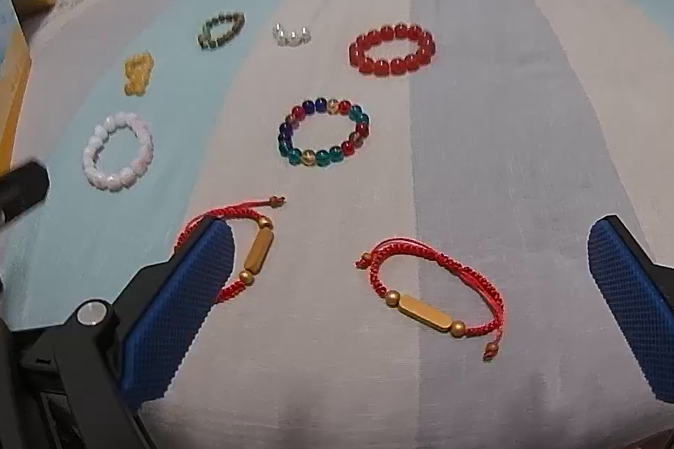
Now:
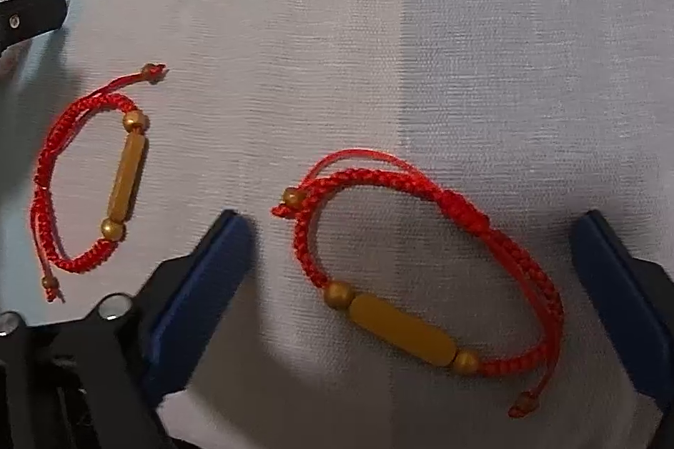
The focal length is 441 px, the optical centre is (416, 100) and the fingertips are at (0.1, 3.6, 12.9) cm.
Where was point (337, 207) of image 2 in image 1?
[388, 263]
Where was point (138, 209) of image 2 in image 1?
[265, 266]
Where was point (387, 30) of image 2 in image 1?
[405, 191]
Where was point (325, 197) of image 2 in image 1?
[382, 259]
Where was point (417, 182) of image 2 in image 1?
[427, 251]
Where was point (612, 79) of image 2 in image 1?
[512, 210]
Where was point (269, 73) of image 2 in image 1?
[345, 206]
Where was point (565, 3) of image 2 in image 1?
[488, 178]
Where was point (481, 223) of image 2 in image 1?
[460, 267]
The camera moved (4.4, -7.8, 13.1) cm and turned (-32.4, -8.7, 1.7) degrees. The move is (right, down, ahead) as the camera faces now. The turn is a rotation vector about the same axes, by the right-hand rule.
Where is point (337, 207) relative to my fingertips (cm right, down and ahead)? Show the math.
Match in image 1: (388, 263)
Lens distortion: small
With the camera's turn undone = (388, 263) rotated by (32.4, 8.7, -1.7) degrees = (458, 5)
Shift in y = 5 − 207 = -202 px
Pixels from centre = 5 − 100 = -95 px
Depth = (focal length × move down − pixels from centre × move ahead) / shift = (441 × (-7.8) − (-95) × 13.1) / (-202) = (-3439.8 − (-1244.5)) / (-202) = -2195.3 / (-202) = 10.9 cm
Right of the camera = (x − centre x) × depth / focal length = (337 − 416) × 10.9 / 441 = -2.0 cm
Down from the camera = (y − centre y) × depth / focal length = (207 − 100) × 10.9 / 441 = 2.6 cm
Offset = (right, down, depth) − fingertips = (-2.0, 2.6, 10.9) − (0.1, 3.6, 12.9) = (-2.1, -1.0, -2.0) cm
If I closed now, would that point be between the fingertips? maybe
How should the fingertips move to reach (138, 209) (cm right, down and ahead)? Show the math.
Match in image 1: (265, 266)
Lens distortion: too large to triangulate
Depth ≈ 12.1 cm
Right of the camera ≈ -9.2 cm
Down from the camera ≈ 3.6 cm
Offset = (right, down, depth) − fingertips = (-9.2, 3.6, 12.1) − (0.1, 3.6, 12.9) = (-9.3, 0.0, -0.8) cm
If I closed now, would that point be between the fingertips? no
